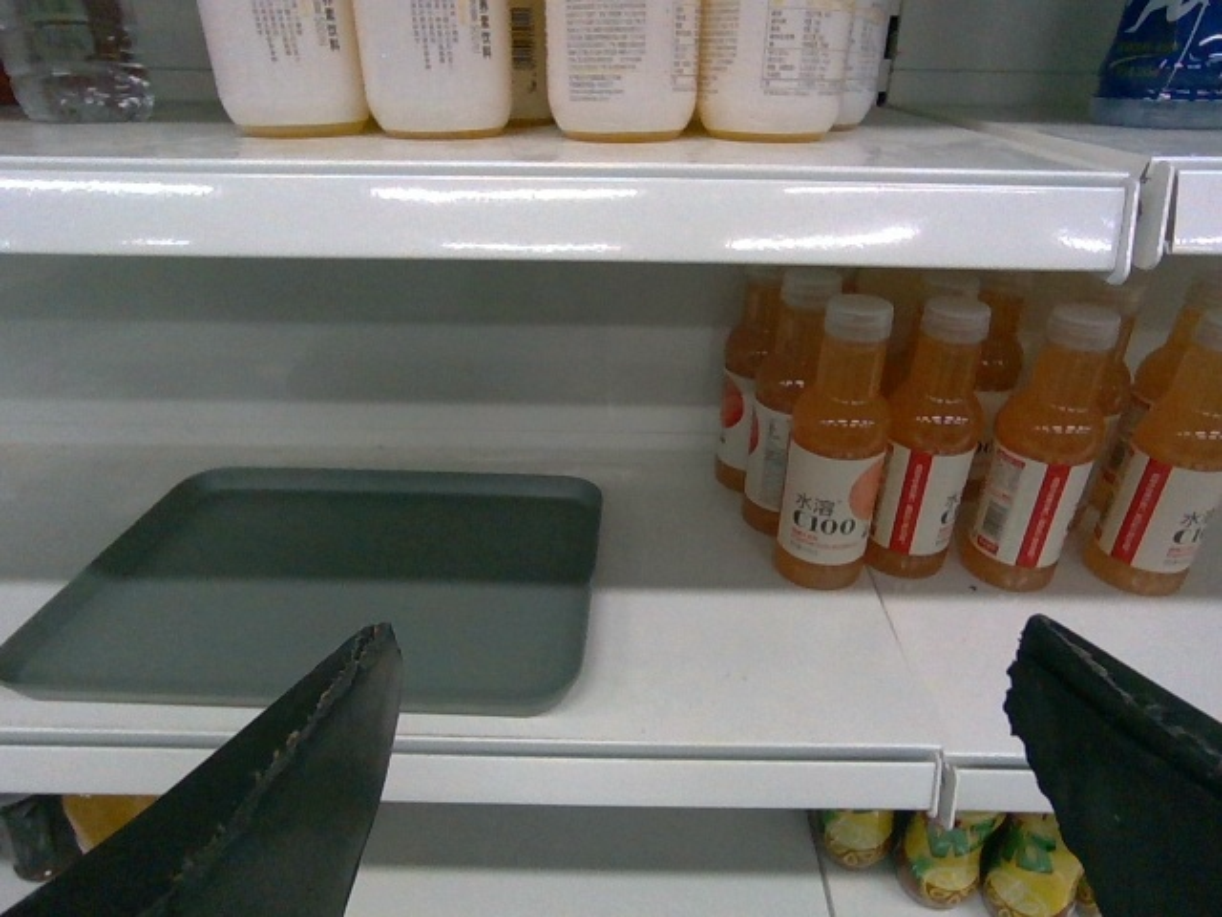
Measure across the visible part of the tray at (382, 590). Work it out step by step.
Actual size ≈ 35.4 cm
Endpoints: (71, 580), (588, 597)
Size in the image = √((588 − 71)² + (597 − 580)²) = 517 px
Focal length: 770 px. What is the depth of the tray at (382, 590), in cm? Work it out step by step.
Depth = focal length × actual size ÷ size in the image = 770 × 35.4 ÷ 517 = 52.7 cm
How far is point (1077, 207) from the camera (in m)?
0.253
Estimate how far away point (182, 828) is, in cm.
6.5
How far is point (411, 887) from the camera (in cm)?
63.4
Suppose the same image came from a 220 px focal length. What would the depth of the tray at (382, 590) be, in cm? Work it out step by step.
Depth = focal length × actual size ÷ size in the image = 220 × 35.4 ÷ 517 = 15.1 cm
